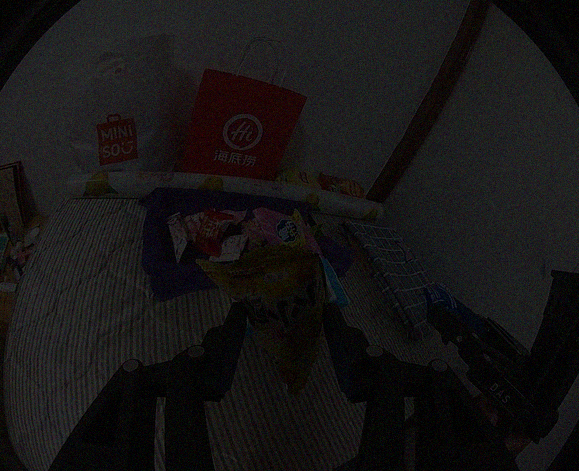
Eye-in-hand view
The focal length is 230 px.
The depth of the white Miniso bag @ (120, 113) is 0.28 metres.
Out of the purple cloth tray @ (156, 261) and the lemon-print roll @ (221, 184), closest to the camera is the purple cloth tray.
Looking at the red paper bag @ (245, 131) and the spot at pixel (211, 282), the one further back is the red paper bag @ (245, 131).
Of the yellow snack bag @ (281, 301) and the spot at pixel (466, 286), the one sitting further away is the spot at pixel (466, 286).
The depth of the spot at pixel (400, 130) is 0.68 metres.
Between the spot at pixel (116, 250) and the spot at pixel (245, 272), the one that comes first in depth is the spot at pixel (245, 272).
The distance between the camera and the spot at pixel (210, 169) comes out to 0.47 metres.
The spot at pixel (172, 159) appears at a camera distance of 0.44 metres.
